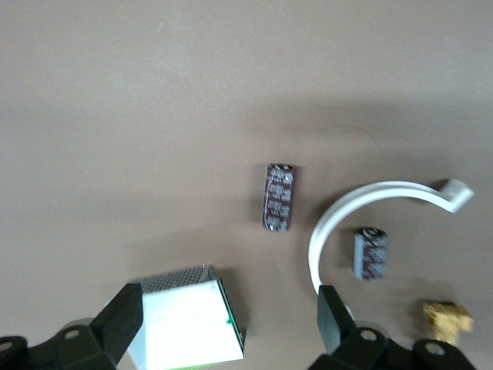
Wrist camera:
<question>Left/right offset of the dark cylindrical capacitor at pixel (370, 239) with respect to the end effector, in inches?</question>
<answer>5.0 in to the right</answer>
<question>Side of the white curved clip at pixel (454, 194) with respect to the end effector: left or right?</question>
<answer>right</answer>
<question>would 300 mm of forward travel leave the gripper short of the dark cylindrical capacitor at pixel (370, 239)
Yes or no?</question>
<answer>no</answer>
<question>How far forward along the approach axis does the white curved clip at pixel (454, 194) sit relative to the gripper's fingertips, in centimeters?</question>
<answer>11.2 cm</answer>
